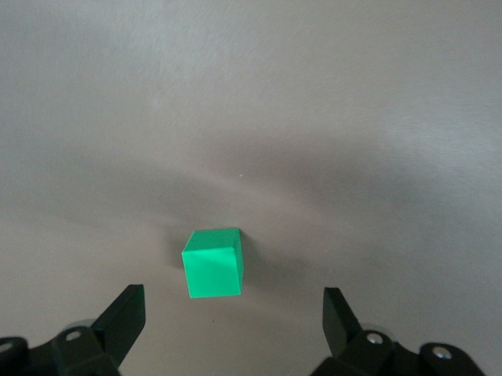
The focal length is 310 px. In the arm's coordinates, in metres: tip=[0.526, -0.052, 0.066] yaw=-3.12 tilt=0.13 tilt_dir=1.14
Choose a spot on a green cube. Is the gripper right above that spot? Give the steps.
Green cube: pixel (212, 254)
Spot straight below the gripper: (238, 286)
Offset right in the picture: about -0.015 m
Offset up in the picture: about 0.020 m
Picture right, in the arm's axes = (cos(yaw), sin(yaw)) = (cos(-3.12), sin(-3.12)) = (-1.000, -0.022)
Picture up, in the arm's axes = (-sin(yaw), cos(yaw)) = (0.022, -1.000)
Move = offset right * picture right + offset up * picture up = -0.015 * (-1.000, -0.022) + 0.020 * (0.022, -1.000) = (0.015, -0.020) m
Target = tip + move = (0.526, -0.052) + (0.015, -0.020) = (0.541, -0.072) m
Length of the move = sqrt(0.015^2 + (-0.020)^2) = 0.025 m
Lined up (within 0.02 m)? 0.025 >= 0.02, so no
